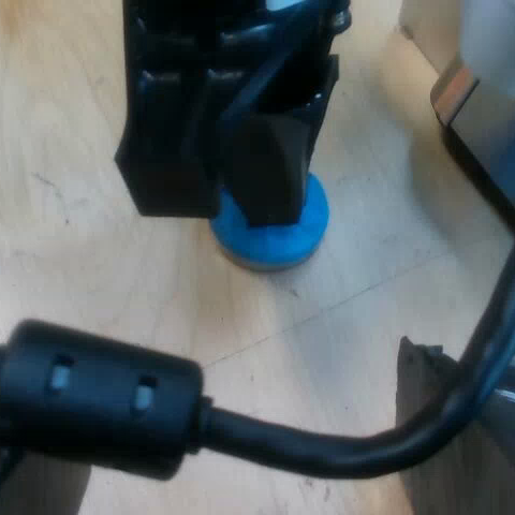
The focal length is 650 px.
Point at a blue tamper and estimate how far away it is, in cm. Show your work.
Pixel: (274, 232)
Edges: (216, 237), (328, 214)
Size in the image = sqrt((328 - 216)**2 + (237 - 214)**2) = 114 px
Actual size ~ 4.7 cm
Depth = focal length * actual size / size in the image = 650 * 4.7 / 114 = 26.8 cm
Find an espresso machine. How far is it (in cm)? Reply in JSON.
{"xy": [502, 149], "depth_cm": 26.3}
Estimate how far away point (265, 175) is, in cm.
21.5
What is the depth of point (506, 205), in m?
0.29
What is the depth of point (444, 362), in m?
0.11
